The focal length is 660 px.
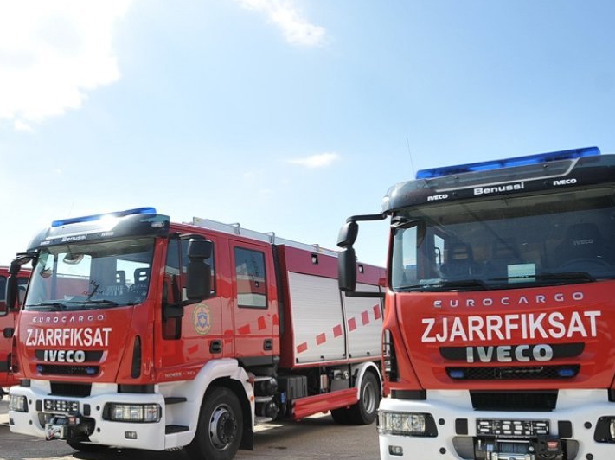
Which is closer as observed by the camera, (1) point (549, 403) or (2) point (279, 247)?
(1) point (549, 403)

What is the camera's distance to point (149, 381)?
21.3ft

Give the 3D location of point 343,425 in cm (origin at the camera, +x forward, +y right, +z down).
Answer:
(1100, 61, 329)

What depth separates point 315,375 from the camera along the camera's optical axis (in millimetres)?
9752

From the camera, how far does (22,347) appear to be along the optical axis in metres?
7.34

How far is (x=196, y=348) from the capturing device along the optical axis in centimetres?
716

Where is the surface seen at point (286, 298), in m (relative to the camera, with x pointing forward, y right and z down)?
(9.05, -0.29, 0.95)

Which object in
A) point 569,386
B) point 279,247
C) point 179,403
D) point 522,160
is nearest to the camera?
point 569,386

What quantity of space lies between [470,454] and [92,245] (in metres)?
4.47

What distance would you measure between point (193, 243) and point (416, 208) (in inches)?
88.0

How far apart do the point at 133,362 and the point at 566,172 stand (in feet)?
14.3

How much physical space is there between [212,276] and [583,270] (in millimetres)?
4048

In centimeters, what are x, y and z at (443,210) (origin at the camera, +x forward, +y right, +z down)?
(574, 117, -17)

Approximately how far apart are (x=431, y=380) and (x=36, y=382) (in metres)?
4.47

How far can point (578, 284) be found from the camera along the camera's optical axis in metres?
5.03

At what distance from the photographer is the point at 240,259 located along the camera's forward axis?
815cm

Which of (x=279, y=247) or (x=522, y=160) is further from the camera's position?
(x=279, y=247)

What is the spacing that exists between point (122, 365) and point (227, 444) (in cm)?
164

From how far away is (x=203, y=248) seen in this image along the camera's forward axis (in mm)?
6550

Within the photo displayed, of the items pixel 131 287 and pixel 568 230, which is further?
pixel 131 287

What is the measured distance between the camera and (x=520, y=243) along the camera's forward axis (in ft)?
17.7

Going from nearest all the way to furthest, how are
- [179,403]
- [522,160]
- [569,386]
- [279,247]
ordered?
1. [569,386]
2. [522,160]
3. [179,403]
4. [279,247]

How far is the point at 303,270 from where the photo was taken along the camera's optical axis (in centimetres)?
962
